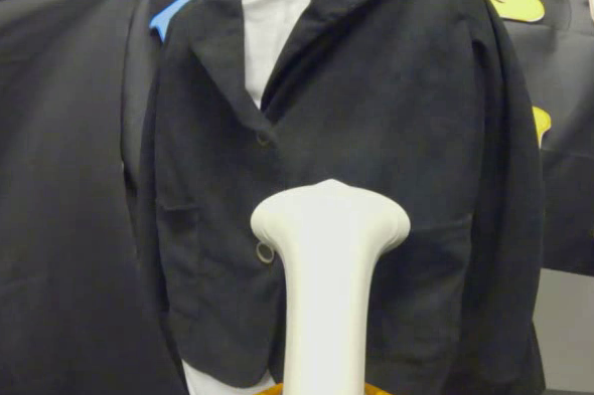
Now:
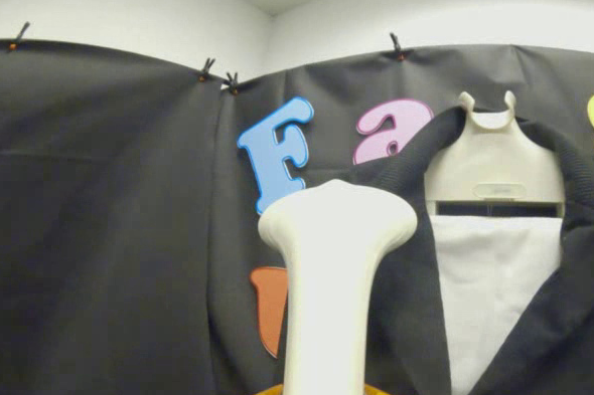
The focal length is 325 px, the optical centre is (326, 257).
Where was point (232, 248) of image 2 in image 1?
[141, 107]
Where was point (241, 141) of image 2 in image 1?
[152, 23]
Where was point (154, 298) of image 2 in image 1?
[74, 161]
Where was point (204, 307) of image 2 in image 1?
[119, 165]
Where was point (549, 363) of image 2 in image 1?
[322, 57]
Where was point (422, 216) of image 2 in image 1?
out of view
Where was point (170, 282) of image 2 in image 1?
[88, 146]
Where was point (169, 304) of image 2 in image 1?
[88, 165]
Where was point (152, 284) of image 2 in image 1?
[72, 149]
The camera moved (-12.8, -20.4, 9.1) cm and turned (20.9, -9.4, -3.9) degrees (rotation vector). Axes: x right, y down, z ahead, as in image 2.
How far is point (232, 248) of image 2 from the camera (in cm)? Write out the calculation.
In image 1: (141, 107)
Lens distortion: too large to triangulate
Estimated depth ≈ 92.1 cm
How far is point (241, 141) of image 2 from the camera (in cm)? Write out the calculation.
In image 1: (152, 23)
Lens distortion: too large to triangulate
Estimated depth ≈ 94.1 cm
